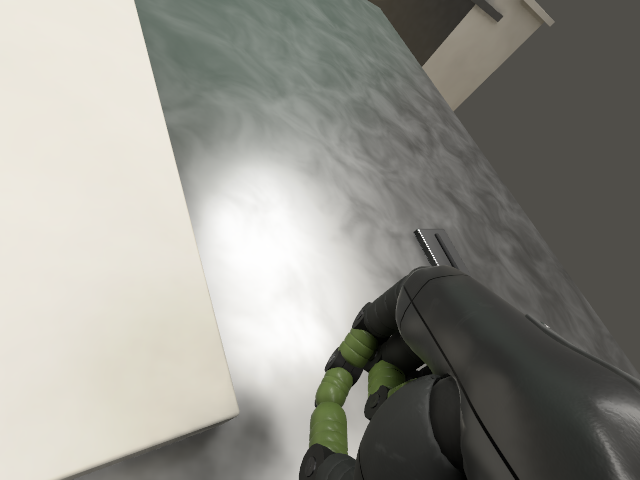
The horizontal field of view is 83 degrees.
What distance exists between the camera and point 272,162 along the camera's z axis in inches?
12.21

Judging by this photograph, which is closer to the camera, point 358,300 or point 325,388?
point 325,388

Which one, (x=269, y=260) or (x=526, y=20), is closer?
(x=269, y=260)

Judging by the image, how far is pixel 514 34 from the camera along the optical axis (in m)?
2.756

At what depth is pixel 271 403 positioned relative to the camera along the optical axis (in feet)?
0.644

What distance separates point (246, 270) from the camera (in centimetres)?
23.5

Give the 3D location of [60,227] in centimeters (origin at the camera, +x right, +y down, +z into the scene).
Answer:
(-11.7, -0.6, 16.4)

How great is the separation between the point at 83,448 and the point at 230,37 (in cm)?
38.8

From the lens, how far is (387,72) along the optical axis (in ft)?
2.013

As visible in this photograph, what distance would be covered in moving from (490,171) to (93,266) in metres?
0.625

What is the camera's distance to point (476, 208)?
50.3 cm

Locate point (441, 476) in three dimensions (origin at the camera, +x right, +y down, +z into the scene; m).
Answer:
(0.028, 0.055, 0.084)

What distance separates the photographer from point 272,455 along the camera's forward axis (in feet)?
0.598

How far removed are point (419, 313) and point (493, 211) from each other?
47.7cm

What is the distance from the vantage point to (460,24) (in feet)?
8.139

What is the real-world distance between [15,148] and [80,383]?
0.117 meters

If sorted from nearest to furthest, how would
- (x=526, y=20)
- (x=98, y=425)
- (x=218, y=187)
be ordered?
(x=98, y=425), (x=218, y=187), (x=526, y=20)

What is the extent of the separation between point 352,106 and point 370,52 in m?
0.225

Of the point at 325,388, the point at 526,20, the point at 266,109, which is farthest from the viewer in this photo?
the point at 526,20

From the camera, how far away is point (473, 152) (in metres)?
0.634

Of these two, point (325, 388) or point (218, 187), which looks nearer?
point (325, 388)

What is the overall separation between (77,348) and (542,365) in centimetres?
15.8

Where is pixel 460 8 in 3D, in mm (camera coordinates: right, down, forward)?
(915, -1508, 2365)
